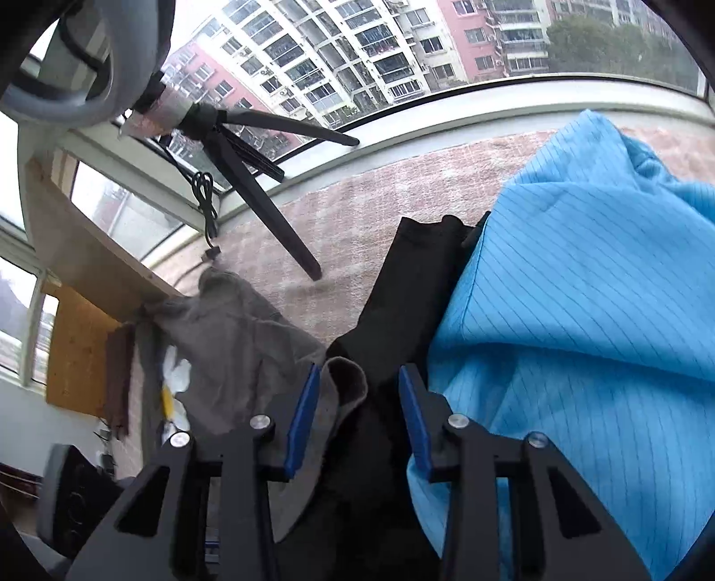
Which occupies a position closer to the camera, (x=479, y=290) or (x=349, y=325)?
(x=479, y=290)

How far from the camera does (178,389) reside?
33.9 cm

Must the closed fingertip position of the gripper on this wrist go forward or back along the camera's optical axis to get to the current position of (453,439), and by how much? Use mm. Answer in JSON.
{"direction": "back", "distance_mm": 60}

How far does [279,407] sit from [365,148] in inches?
11.70

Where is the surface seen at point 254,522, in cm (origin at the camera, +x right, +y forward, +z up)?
(-2.2, 4.0, -4.7)

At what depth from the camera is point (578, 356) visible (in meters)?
0.083

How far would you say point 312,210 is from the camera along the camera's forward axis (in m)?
0.312

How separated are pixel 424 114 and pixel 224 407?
1.329 feet

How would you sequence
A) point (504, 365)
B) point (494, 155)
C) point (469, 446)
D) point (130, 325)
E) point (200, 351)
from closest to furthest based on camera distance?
point (469, 446) → point (504, 365) → point (494, 155) → point (200, 351) → point (130, 325)

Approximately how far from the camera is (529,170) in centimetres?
13.6

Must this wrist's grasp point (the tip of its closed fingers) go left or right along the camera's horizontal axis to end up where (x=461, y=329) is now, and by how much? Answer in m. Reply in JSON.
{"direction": "right", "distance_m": 0.050}

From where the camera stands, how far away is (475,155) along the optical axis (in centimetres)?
22.6

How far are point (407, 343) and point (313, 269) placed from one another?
0.470 feet

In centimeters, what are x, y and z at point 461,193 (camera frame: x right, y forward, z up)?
(9.5, 22.3, 9.4)

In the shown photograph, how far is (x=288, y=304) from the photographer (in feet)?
0.923

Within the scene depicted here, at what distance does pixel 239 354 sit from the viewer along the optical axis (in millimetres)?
282

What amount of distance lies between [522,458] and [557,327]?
0.175ft

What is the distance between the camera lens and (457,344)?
13.3 cm

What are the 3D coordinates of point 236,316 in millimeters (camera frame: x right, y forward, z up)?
(-143, 307, -22)

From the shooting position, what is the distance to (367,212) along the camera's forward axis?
270 millimetres

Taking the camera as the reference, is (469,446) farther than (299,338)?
No

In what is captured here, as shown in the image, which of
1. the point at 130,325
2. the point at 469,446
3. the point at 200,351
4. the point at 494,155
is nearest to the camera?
the point at 469,446

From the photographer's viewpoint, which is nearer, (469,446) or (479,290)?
(469,446)

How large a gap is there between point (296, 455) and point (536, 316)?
103 millimetres

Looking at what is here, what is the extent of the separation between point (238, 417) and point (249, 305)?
0.415 feet

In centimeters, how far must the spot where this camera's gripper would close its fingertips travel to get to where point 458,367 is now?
5.3

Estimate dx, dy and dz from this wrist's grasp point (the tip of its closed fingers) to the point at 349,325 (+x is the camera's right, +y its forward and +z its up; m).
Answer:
(-0.007, 0.109, 0.012)
